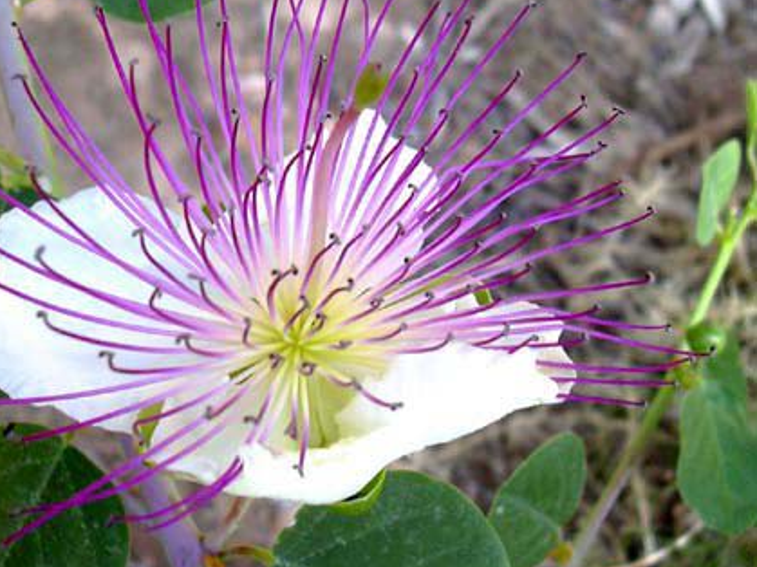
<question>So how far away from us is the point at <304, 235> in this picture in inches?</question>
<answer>The point at <304, 235> sits about 6 inches away.</answer>
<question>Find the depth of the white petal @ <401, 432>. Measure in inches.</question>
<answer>Looks like 5 inches.</answer>
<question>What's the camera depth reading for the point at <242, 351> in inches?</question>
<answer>Roughly 6 inches.</answer>
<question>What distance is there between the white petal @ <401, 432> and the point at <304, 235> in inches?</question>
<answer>Estimated: 1 inch.</answer>
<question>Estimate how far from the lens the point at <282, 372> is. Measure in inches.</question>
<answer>About 6 inches.</answer>
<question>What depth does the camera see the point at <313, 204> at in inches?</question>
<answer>About 6 inches.</answer>
